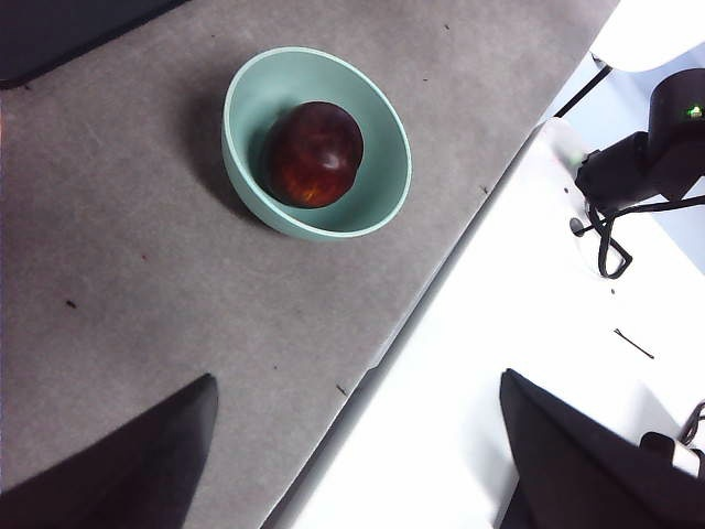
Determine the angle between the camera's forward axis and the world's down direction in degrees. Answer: 33
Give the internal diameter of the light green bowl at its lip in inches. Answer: 4.5
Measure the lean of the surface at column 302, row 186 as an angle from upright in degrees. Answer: 18
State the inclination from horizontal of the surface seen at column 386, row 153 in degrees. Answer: 69
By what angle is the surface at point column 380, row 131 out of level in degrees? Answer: 73
